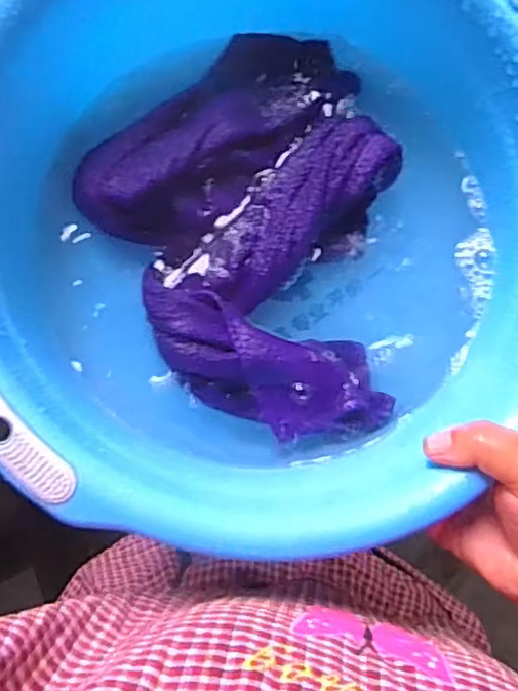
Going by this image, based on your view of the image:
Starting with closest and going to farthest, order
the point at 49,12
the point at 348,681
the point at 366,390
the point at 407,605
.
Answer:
the point at 348,681, the point at 49,12, the point at 366,390, the point at 407,605

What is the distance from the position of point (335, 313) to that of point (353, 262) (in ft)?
0.110

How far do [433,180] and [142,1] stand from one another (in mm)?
201

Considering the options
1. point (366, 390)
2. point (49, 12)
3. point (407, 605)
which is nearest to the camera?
point (49, 12)

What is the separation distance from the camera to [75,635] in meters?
0.277

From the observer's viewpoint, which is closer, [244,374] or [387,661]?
[387,661]

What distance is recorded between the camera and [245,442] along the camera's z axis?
379 mm

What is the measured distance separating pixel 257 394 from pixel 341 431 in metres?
0.052

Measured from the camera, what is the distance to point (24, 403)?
0.298 metres

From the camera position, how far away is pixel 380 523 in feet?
1.023

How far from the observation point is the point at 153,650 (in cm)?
25.2

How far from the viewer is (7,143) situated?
0.336 metres

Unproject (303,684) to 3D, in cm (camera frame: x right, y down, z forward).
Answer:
(1.6, 12.3, 24.3)

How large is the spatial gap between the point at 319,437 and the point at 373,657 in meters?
0.131

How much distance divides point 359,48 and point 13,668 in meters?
0.368

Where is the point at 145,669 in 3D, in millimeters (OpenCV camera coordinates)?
(-42, 118, 242)

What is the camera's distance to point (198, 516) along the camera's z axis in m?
0.304

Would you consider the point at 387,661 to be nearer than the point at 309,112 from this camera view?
Yes

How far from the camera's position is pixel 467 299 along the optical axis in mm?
393

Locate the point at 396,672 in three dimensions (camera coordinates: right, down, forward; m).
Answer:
(0.054, 0.129, 0.265)

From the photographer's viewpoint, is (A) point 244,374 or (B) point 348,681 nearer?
(B) point 348,681

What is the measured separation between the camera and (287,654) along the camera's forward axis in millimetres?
258

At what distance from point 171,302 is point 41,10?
0.159m
